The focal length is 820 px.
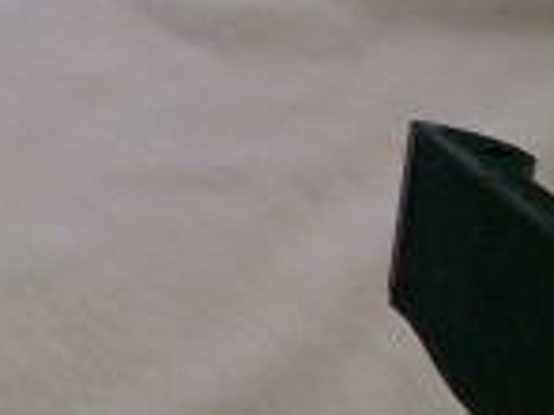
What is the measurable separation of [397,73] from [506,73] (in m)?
0.044

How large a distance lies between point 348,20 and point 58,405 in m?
0.201

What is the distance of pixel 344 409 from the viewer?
9.19 inches

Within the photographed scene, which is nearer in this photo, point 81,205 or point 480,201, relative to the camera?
point 480,201

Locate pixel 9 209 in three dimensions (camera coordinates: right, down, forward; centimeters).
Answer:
(-8.2, 0.1, 24.5)

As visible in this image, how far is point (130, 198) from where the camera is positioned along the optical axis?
25.9 cm

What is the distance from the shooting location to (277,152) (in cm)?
28.7

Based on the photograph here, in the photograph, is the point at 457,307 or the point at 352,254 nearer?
the point at 457,307

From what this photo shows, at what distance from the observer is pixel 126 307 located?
0.770ft

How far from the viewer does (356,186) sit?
11.24 inches

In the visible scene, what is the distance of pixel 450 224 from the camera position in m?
0.103

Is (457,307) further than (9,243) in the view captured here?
No

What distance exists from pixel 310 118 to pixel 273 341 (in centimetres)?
9.3

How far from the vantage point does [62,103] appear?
0.911 ft

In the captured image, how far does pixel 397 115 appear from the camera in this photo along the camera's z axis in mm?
313

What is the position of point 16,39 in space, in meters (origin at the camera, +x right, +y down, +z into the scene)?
(-0.096, -0.063, 0.292)

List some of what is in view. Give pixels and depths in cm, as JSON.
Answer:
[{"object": "towel", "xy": [216, 62], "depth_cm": 30.9}]
